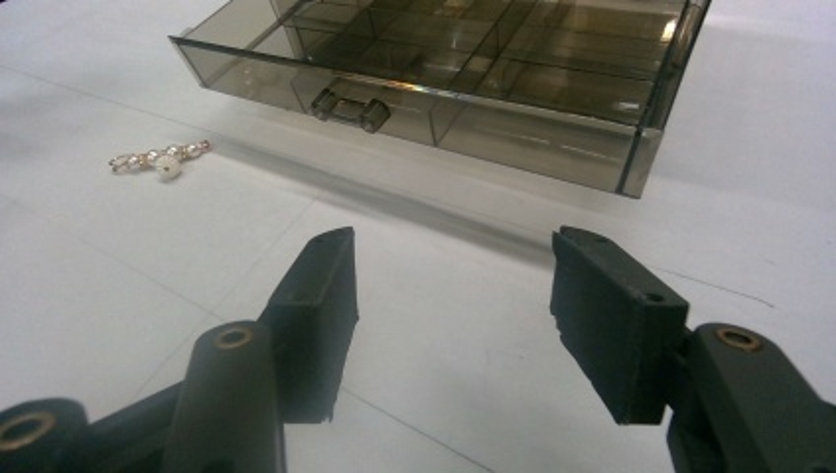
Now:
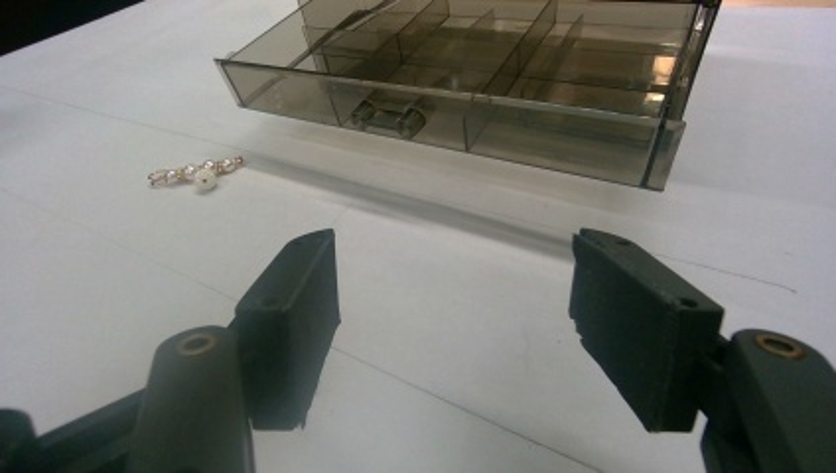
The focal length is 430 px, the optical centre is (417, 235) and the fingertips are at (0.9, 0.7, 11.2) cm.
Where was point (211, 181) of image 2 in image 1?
[174, 169]
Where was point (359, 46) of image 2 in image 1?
[331, 18]
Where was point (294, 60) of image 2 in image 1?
[256, 38]
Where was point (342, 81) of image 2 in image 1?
[303, 67]
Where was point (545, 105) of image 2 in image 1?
[517, 106]
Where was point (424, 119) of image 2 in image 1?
[388, 111]
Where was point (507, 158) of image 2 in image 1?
[478, 156]
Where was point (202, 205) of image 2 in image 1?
[165, 195]
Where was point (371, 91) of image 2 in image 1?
[334, 79]
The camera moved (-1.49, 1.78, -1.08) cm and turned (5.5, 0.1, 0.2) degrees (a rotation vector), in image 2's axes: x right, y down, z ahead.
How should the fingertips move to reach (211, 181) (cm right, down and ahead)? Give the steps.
Same point in image 1: (174, 169)
Lens distortion: small
Without the rotation = (174, 169) rotated by (-5.5, -0.1, -0.2) degrees = (175, 212)
Shift in x = 175 - 211 = -36 px
Pixels from centre = 175 - 417 = -242 px
Depth = (focal length * move right - pixels from centre * move ahead) / shift = (430 * (-1.49) - (-242) * (-1.08)) / (-36) = (-640.7 - 261.36) / (-36) = -902.06 / (-36) = 25.1 cm
Right of the camera = (x - centre x) * depth / focal length = (211 - 417) * 25.1 / 430 = -12.0 cm
Down from the camera = (y - centre y) * depth / focal length = (181 - 235) * 25.1 / 430 = -3.2 cm
From the fingertips = (right, down, depth) - fingertips = (-12.0, -3.2, 25.1) - (0.9, 0.7, 11.2) = (-12.9, -3.9, 13.9) cm
Would closing now pinch that exact spot? no
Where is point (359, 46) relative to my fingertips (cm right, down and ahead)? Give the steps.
Same point in image 1: (331, 18)
Lens distortion: small
Without the rotation = (331, 18) rotated by (-5.5, -0.1, -0.2) degrees = (333, 68)
Shift in x = 333 - 359 = -26 px
Pixels from centre = 333 - 417 = -84 px
Depth = (focal length * move right - pixels from centre * move ahead) / shift = (430 * (-1.49) - (-84) * (-1.08)) / (-26) = (-640.7 - 90.72) / (-26) = -731.42 / (-26) = 28.1 cm
Right of the camera = (x - centre x) * depth / focal length = (359 - 417) * 28.1 / 430 = -3.8 cm
Down from the camera = (y - centre y) * depth / focal length = (46 - 235) * 28.1 / 430 = -12.4 cm
From the fingertips = (right, down, depth) - fingertips = (-3.8, -12.4, 28.1) - (0.9, 0.7, 11.2) = (-4.7, -13.1, 16.9) cm
Would closing now pinch that exact spot? no
